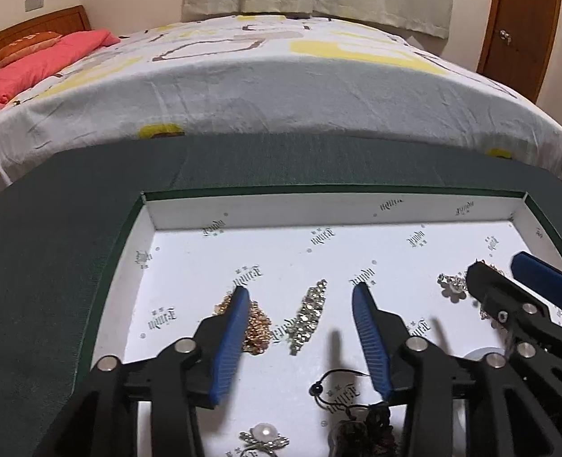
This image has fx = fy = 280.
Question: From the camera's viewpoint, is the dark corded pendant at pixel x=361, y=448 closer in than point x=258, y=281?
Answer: Yep

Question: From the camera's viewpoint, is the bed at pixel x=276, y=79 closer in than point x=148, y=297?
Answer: Nope

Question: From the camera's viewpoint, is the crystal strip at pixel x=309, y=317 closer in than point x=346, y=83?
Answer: Yep

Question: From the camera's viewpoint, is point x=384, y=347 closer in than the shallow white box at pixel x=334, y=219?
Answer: Yep

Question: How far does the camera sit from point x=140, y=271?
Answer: 6.4in

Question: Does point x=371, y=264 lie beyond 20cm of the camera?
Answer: Nope

